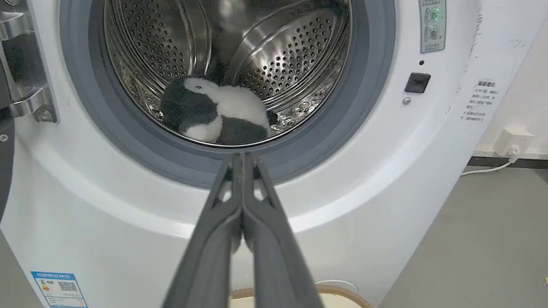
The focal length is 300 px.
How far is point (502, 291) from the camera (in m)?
0.66
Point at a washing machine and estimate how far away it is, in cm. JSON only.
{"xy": [34, 28], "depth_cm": 28.3}
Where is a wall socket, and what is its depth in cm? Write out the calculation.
Pixel: (514, 136)
Edge pixels: (504, 156), (522, 127)
Span in pixels = sqrt((522 - 504)^2 + (156 - 127)^2) = 34 px
Real span: about 11.2 cm
Distance from the camera = focal length * real span / span in pixels = 300 * 11.2 / 34 = 98.8 cm
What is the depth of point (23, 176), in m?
0.36
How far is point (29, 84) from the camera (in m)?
0.31
